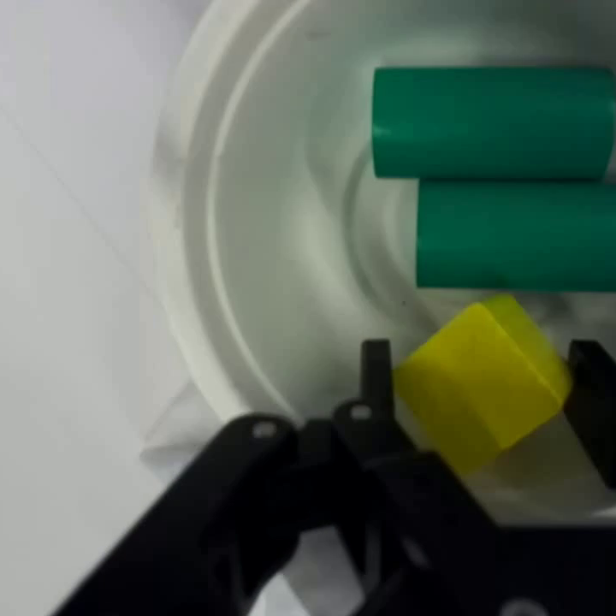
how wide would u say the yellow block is 4.0 cm
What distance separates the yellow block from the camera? 14.9 cm
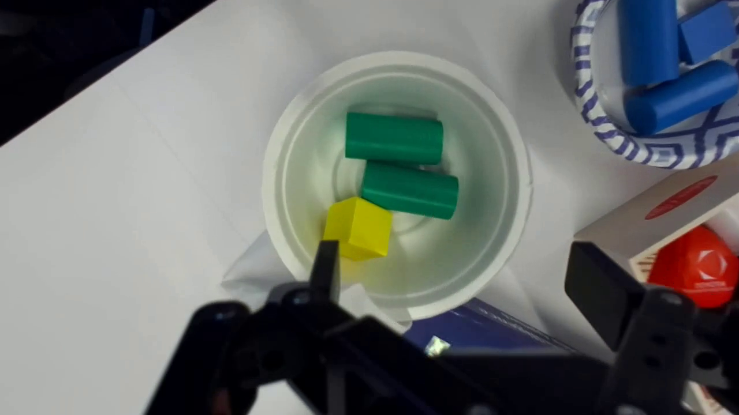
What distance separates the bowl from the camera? 26.6 cm
